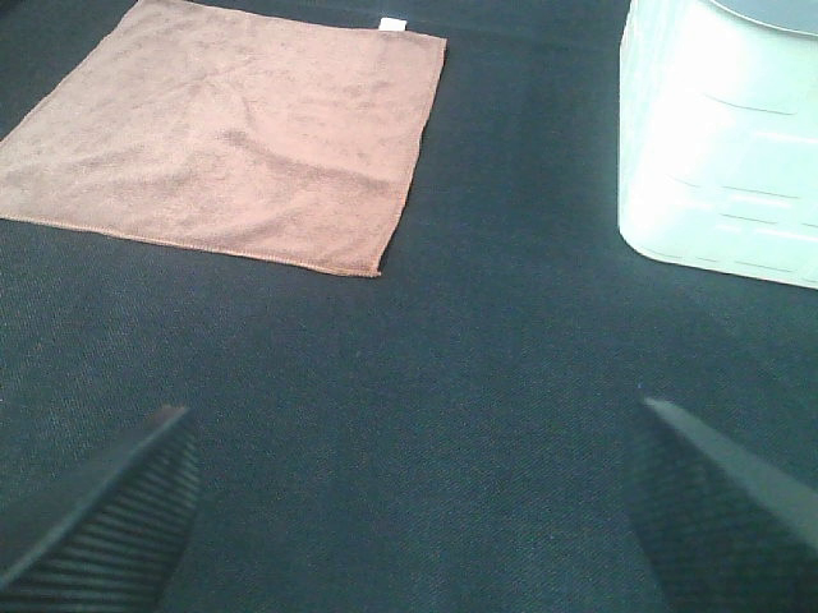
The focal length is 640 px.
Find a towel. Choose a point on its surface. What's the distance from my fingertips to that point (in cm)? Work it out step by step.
Where the fingertips would meet: pixel (410, 450), depth ~ 12.0 cm
Towel: pixel (231, 128), depth ~ 55.2 cm
Forward = object depth - fingertip depth = 55.2 - 12.0 = 43.2 cm
Right of the fingertips ~ -15.3 cm
Down from the fingertips ~ -16.6 cm
Distance = sqrt(forward**2 + right**2 + down**2) = sqrt(43.2**2 + (-15.3)**2 + (-16.6)**2) = 48.7 cm
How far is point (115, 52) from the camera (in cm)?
61.3
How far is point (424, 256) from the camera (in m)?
0.472
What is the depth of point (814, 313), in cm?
45.3
